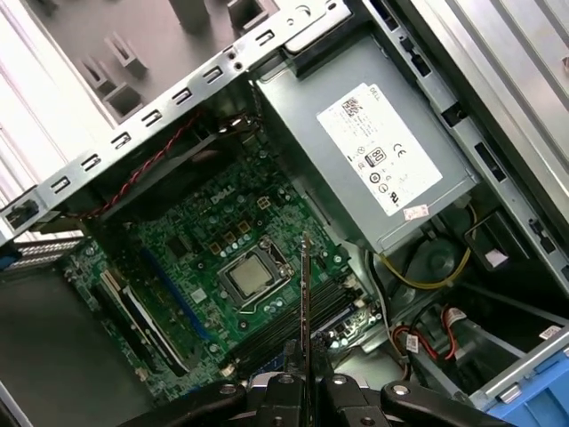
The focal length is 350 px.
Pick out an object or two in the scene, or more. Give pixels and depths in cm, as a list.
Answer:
- power supply box [302, 116]: 22.0 cm
- motherboard [205, 258]: 36.2 cm
- white sticker [382, 156]: 22.0 cm

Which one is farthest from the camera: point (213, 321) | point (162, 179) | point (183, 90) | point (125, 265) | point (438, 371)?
point (213, 321)

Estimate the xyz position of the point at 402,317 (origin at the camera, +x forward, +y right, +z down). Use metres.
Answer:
(0.368, 0.125, 0.103)

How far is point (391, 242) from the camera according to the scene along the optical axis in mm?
221

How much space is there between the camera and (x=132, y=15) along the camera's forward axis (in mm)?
368

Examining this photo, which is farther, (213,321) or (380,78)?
(213,321)

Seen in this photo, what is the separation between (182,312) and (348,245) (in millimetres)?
181

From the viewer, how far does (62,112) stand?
0.373 meters

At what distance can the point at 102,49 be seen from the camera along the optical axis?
1.206 feet

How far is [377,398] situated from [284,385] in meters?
0.028

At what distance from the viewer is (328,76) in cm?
22.0

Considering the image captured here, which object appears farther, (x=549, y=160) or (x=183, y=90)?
(x=549, y=160)

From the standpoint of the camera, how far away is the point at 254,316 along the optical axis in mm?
362

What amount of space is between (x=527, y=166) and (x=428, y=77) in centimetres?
7.8

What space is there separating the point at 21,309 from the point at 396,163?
314 mm

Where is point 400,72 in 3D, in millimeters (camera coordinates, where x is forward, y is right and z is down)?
(219, 73, -91)

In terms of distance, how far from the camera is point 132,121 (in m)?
0.204

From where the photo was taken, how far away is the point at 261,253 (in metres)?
0.358
